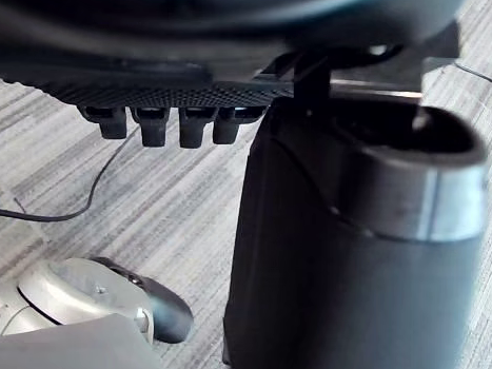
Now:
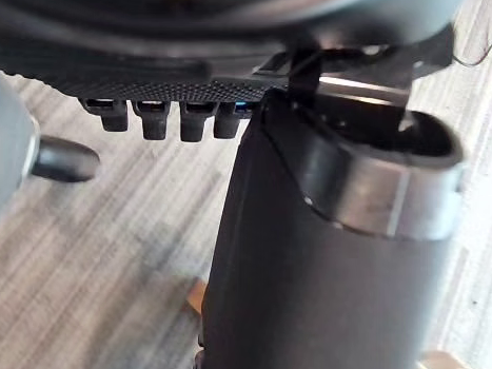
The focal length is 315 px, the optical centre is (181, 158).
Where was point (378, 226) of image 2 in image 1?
moved
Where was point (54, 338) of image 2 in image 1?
out of view
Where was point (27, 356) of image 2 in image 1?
out of view
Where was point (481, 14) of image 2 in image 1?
out of view
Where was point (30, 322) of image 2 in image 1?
out of view
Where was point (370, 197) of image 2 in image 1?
moved
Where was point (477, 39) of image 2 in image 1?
out of view
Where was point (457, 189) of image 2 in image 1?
on the gripper
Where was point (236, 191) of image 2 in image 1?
on the gripper
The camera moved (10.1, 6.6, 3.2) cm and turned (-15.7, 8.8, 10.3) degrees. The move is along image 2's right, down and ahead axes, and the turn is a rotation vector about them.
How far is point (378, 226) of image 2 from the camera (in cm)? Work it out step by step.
Match in image 1: it moved, so can't triangulate
Depth by eye ≈ 4.1 cm
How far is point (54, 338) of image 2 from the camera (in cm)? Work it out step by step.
Match in image 1: out of view, so can't triangulate
Depth by eye ≈ 51.0 cm
